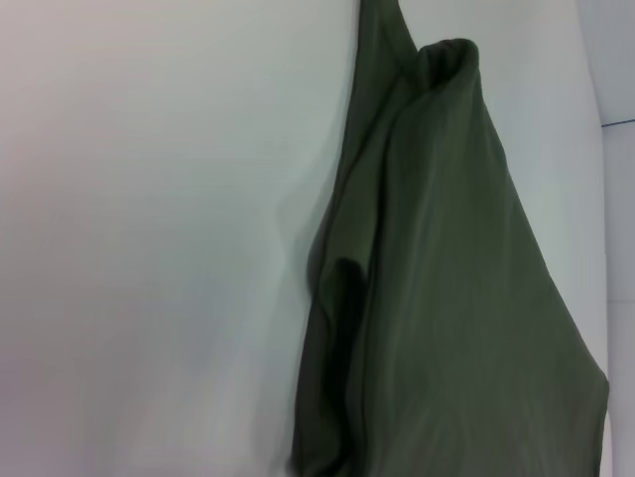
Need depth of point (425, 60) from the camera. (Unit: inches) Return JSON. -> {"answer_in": 11.7}
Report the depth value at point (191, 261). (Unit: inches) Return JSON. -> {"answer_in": 6.3}
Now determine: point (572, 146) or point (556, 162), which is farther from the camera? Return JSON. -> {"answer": "point (572, 146)"}
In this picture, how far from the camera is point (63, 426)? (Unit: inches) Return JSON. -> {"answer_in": 4.9}
